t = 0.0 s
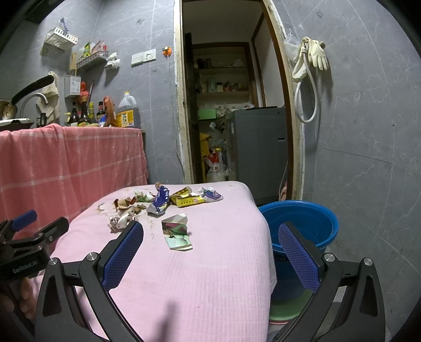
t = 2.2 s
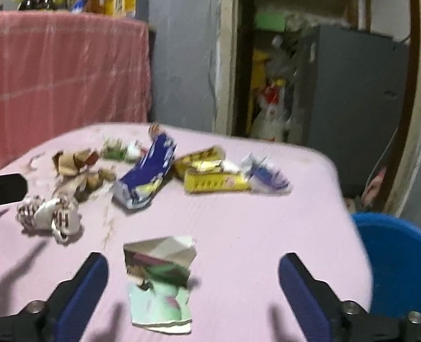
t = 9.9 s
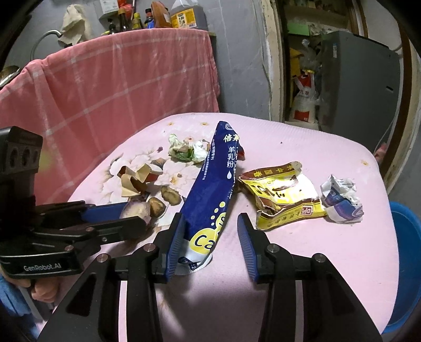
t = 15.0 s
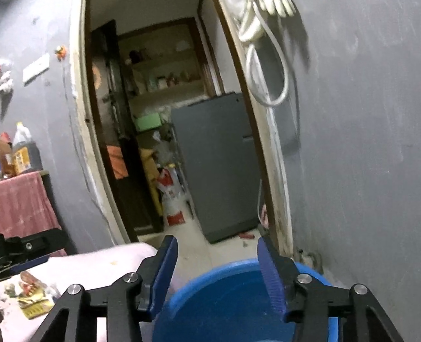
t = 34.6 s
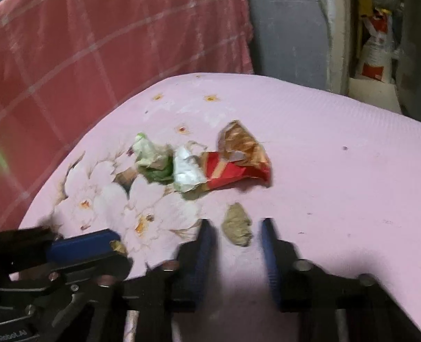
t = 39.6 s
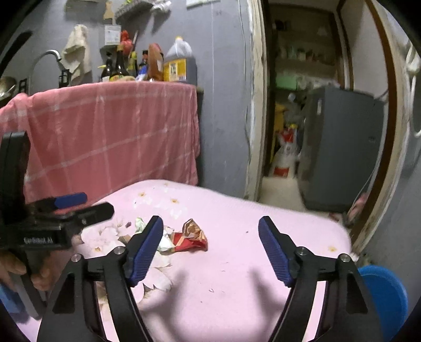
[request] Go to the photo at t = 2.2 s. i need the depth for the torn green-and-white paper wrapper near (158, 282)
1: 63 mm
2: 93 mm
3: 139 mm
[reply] 3: 139 mm
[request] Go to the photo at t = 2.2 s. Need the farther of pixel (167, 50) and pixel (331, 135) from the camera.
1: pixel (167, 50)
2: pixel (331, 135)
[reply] 2: pixel (331, 135)
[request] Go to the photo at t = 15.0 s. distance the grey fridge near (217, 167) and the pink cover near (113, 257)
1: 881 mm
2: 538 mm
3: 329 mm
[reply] 1: 881 mm
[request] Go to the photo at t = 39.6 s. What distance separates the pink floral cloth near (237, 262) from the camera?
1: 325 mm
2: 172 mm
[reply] 2: 172 mm
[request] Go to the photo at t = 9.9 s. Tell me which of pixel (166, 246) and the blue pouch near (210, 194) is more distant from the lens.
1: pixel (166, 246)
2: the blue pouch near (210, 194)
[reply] 2: the blue pouch near (210, 194)
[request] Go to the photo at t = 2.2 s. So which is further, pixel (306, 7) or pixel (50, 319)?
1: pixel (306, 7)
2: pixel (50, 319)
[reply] 1: pixel (306, 7)
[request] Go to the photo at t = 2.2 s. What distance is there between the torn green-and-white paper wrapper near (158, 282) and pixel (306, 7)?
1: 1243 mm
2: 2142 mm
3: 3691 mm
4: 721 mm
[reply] 2: 2142 mm
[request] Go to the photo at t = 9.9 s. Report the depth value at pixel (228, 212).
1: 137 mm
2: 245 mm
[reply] 1: 137 mm
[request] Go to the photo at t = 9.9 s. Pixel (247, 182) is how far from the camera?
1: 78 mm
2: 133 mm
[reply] 2: 133 mm
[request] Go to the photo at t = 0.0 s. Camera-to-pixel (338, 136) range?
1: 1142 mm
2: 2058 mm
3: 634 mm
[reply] 3: 634 mm
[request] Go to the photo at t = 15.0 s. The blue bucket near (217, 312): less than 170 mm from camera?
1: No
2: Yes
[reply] 1: No
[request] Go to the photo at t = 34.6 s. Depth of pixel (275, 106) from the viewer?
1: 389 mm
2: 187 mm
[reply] 2: 187 mm
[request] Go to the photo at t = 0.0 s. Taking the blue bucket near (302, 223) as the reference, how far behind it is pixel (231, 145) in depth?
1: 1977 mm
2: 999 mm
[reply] 2: 999 mm
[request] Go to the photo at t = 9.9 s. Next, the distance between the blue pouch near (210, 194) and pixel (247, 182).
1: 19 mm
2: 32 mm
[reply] 2: 32 mm
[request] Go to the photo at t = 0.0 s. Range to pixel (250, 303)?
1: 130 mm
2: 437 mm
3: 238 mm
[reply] 1: 130 mm
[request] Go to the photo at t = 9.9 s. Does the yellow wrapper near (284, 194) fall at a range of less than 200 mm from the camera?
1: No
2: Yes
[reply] 2: Yes
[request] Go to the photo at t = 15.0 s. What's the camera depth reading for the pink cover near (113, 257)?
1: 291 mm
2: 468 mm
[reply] 1: 291 mm
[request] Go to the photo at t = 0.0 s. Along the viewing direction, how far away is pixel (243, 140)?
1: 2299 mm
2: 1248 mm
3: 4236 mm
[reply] 2: 1248 mm
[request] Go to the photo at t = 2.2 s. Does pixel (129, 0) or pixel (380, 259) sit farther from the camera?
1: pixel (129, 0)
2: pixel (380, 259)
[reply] 1: pixel (129, 0)
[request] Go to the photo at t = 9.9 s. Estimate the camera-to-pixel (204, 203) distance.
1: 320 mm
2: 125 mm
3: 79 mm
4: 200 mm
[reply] 2: 125 mm
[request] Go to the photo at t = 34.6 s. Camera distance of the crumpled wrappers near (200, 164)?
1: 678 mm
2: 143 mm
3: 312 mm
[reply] 2: 143 mm
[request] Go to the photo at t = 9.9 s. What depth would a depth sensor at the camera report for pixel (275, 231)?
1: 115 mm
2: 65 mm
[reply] 1: 115 mm
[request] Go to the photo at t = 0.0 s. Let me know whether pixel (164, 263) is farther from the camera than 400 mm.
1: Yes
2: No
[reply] 2: No
